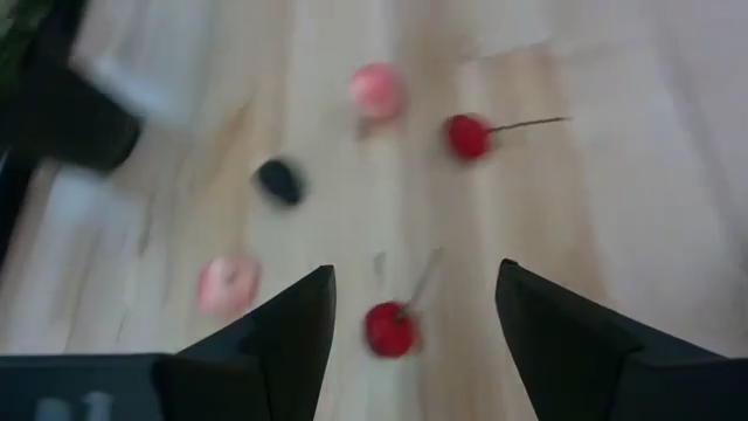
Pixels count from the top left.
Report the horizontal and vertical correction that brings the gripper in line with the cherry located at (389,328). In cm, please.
0.5 centimeters left / 4.5 centimeters down
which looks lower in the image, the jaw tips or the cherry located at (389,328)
the cherry located at (389,328)
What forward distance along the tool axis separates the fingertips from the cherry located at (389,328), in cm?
3.8 centimeters
